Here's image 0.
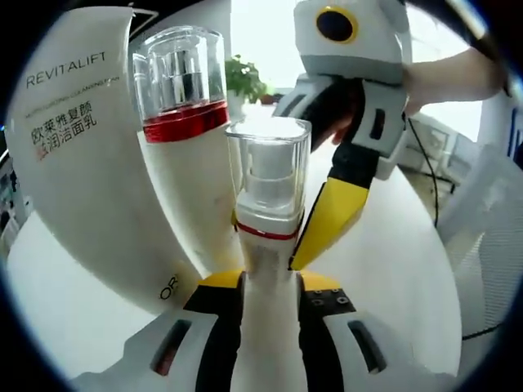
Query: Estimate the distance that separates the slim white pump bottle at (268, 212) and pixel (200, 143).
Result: Measured in 3D, the distance from the slim white pump bottle at (268, 212) to pixel (200, 143) is 4.1 centimetres.
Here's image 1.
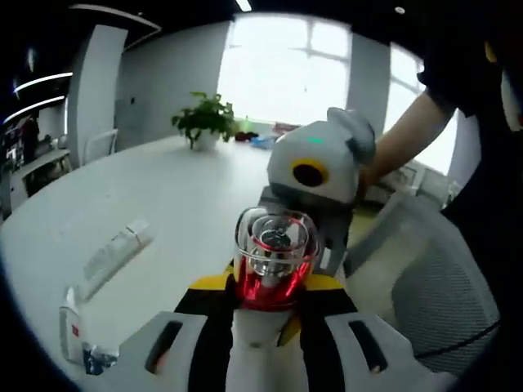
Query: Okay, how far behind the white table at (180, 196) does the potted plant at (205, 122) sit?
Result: The additional distance from the camera to the potted plant at (205, 122), beyond the white table at (180, 196), is 37.8 centimetres.
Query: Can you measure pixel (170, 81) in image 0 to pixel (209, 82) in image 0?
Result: The distance of pixel (170, 81) in image 0 from pixel (209, 82) in image 0 is about 2.0 centimetres.
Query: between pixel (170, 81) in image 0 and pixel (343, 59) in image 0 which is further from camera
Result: Given pixel (170, 81) in image 0 and pixel (343, 59) in image 0, the farther one from the lens is pixel (343, 59) in image 0.
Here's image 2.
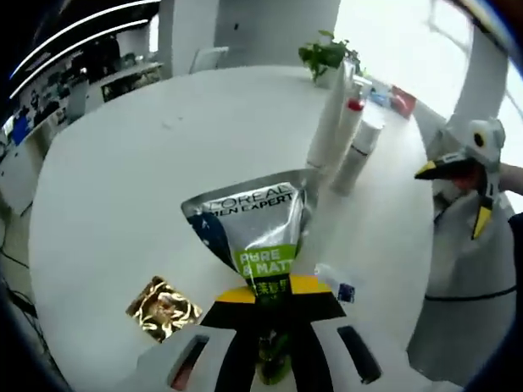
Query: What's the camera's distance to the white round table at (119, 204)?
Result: The white round table at (119, 204) sits 20.6 centimetres from the camera.
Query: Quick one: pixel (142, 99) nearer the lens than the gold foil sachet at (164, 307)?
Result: no
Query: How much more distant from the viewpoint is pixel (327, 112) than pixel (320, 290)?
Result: The offset in depth of pixel (327, 112) relative to pixel (320, 290) is 11.1 centimetres.
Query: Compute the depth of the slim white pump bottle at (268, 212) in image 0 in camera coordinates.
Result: Seen from the camera, the slim white pump bottle at (268, 212) in image 0 lies at a depth of 6.9 centimetres.
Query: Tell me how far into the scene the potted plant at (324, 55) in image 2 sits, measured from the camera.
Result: The picture puts the potted plant at (324, 55) in image 2 at a depth of 67.7 centimetres.
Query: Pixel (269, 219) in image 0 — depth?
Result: Pixel (269, 219) in image 0 is at a depth of 6.9 centimetres.
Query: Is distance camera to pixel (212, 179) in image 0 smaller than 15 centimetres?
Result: yes
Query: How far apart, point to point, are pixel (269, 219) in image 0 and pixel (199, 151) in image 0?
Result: The real-world distance between pixel (269, 219) in image 0 and pixel (199, 151) in image 0 is approximately 4.2 centimetres.
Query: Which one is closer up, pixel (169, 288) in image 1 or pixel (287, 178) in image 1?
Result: Looking at pixel (169, 288) in image 1 and pixel (287, 178) in image 1, the camera sits closer to pixel (287, 178) in image 1.
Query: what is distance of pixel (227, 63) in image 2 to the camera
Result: The estimated depth of pixel (227, 63) in image 2 from the camera is 275.2 centimetres.
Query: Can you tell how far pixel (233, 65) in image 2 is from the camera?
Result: The estimated depth of pixel (233, 65) in image 2 from the camera is 270.7 centimetres.
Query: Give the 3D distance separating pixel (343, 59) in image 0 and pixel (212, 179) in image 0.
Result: A string stretched from pixel (343, 59) in image 0 to pixel (212, 179) in image 0 would measure 11.1 centimetres.
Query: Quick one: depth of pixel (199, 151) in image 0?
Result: The camera's distance to pixel (199, 151) in image 0 comes out to 7.0 centimetres.
